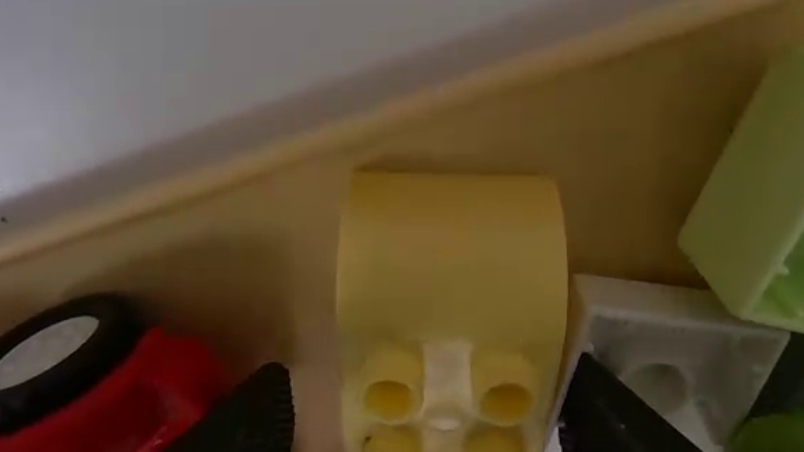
Knock the white brick at pixel (661,360) into the yellow curved brick at pixel (451,256): which way does the yellow curved brick at pixel (451,256) go on camera, left or right?
Answer:
left
If the white brick at pixel (661,360) and the yellow curved brick at pixel (451,256) are sorted by x with reverse=True, which ends up last, the yellow curved brick at pixel (451,256) or the white brick at pixel (661,360)?
Answer:
the yellow curved brick
In a sideways sweep starting at the far left edge of the camera view, does the gripper line up with the light green brick at pixel (773,185) before or after its current spot?
Answer:
after
Swiping the light green brick at pixel (773,185) away from the gripper: left or right, from the camera's view?
Answer:
right
